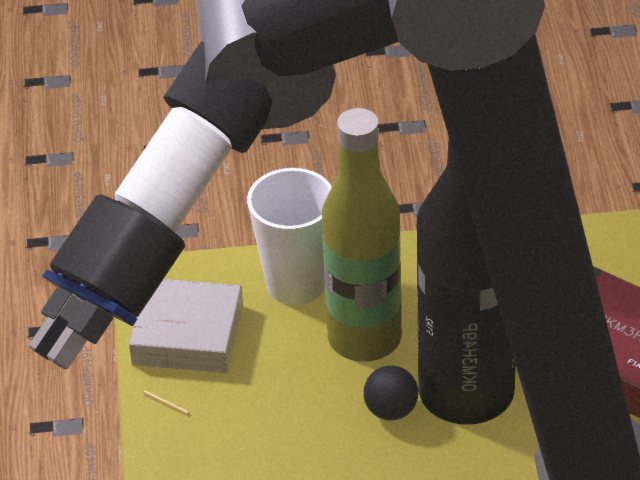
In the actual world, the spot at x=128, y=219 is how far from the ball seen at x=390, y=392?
~0.42m.
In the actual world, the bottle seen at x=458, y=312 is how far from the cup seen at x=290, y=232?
~0.18m.
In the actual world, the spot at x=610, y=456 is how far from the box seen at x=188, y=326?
~0.46m.
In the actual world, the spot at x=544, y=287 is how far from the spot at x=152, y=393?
~0.53m.
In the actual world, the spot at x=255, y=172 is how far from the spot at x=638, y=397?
~1.33m.
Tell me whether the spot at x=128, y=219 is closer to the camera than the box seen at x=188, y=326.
Yes.
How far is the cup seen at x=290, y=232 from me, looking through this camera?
~1.93m.
